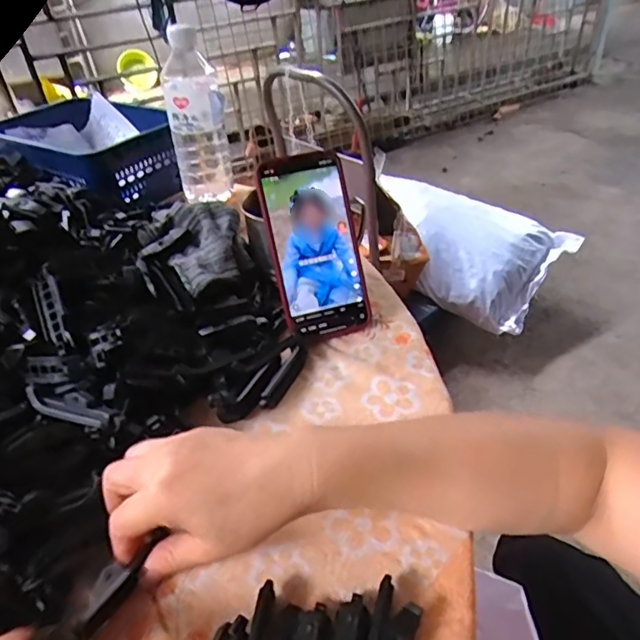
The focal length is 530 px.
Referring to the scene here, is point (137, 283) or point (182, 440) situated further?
point (137, 283)

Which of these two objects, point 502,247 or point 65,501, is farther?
point 502,247

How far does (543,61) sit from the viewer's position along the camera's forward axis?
2266 mm

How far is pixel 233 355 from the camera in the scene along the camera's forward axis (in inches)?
17.15

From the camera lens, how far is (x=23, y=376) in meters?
0.381

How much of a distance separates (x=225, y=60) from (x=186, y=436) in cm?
198.8

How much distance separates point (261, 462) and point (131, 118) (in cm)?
63.1

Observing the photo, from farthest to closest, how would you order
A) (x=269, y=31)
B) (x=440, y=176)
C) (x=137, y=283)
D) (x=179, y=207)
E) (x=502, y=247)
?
(x=440, y=176) → (x=269, y=31) → (x=502, y=247) → (x=179, y=207) → (x=137, y=283)

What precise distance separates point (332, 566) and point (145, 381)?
0.608 feet

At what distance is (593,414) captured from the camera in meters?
1.408

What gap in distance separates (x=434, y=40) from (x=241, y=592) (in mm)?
2269

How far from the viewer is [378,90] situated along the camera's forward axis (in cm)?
222.1

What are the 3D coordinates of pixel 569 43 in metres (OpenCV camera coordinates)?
(1.015, -1.123, 2.161)

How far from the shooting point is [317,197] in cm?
47.1

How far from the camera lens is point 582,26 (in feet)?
6.626

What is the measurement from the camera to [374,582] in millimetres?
311

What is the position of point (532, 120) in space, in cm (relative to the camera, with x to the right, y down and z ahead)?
(102.7, -96.5, 257.2)

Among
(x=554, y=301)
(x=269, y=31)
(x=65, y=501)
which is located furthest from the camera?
(x=269, y=31)

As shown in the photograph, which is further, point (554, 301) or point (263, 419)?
point (554, 301)

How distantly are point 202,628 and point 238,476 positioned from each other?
8.8 cm

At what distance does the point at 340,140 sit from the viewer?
85.96 inches

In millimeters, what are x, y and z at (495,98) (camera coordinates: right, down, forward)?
(794, -1001, 2401)

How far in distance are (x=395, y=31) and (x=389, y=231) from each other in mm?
1084
